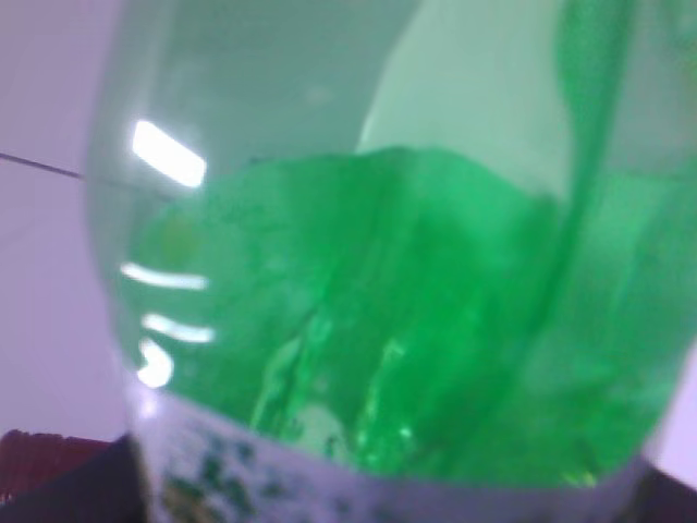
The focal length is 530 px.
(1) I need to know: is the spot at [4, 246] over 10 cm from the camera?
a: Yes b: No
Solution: a
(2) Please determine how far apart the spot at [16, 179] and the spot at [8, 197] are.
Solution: 1.3 cm.
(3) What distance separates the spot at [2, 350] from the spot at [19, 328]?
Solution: 2.0 cm.
